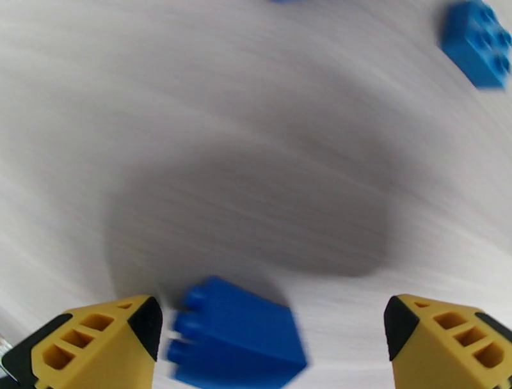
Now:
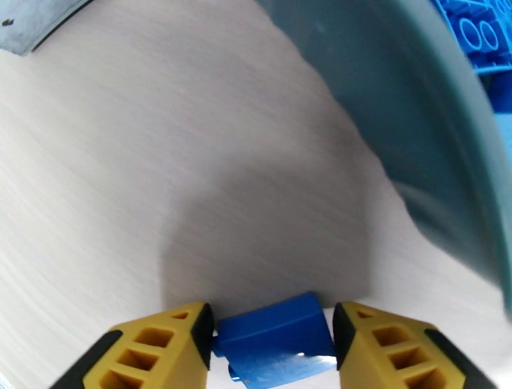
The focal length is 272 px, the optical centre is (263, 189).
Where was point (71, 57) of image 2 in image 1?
out of view
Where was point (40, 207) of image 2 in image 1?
out of view
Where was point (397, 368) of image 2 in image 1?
on the gripper
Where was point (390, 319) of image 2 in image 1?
on the gripper
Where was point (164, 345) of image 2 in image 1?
on the gripper
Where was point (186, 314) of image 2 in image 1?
on the gripper
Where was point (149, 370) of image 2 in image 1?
on the gripper
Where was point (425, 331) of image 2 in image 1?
on the gripper
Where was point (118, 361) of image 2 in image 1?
on the gripper
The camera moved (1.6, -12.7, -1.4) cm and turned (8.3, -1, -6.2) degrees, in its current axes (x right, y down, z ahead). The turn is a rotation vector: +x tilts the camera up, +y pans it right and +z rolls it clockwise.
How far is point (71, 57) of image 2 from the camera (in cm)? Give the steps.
Match in image 1: out of view, so can't triangulate
Estimated depth ~ 7.6 cm
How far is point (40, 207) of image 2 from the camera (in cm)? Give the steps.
Match in image 1: out of view, so can't triangulate
Estimated depth ~ 8.1 cm
